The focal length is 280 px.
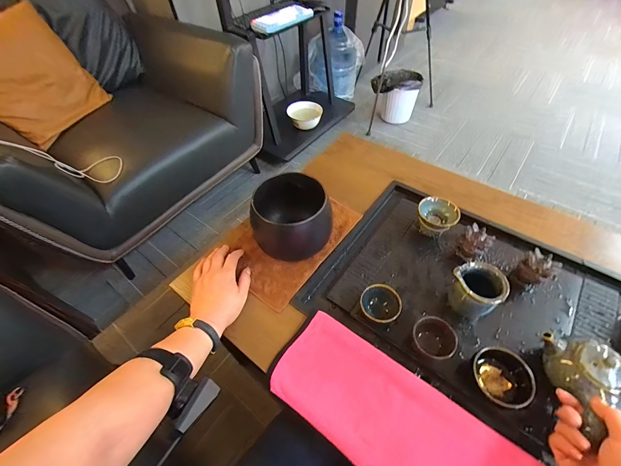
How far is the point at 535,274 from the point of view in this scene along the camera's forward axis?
0.458 meters

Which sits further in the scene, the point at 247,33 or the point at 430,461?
the point at 247,33

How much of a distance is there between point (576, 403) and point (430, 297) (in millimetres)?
212

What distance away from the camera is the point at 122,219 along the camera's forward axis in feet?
3.705

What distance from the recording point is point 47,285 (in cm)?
109.3

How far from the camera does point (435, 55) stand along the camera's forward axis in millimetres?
2183

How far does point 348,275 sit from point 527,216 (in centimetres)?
40.3

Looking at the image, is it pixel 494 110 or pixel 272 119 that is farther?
pixel 494 110

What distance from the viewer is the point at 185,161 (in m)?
1.084

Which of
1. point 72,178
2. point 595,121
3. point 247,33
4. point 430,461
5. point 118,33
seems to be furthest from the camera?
point 595,121

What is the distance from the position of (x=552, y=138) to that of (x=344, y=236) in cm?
173.2

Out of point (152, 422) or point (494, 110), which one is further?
point (494, 110)

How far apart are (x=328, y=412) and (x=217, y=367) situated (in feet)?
2.106

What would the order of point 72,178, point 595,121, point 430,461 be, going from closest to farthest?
point 430,461, point 72,178, point 595,121

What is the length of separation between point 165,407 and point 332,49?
1971 millimetres

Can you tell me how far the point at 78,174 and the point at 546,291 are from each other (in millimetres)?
1211

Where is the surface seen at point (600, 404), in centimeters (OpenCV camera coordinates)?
(33.3, 19.7, 32.5)

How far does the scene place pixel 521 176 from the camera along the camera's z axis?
1433 mm

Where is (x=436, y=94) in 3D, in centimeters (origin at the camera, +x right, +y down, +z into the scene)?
(84.4, -93.2, 190.4)

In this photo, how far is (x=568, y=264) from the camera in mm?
518

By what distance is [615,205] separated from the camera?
1.299 m

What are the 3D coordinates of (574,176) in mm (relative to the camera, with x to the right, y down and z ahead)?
(1325, -284, 1424)

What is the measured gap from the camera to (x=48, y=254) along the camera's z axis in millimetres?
1009
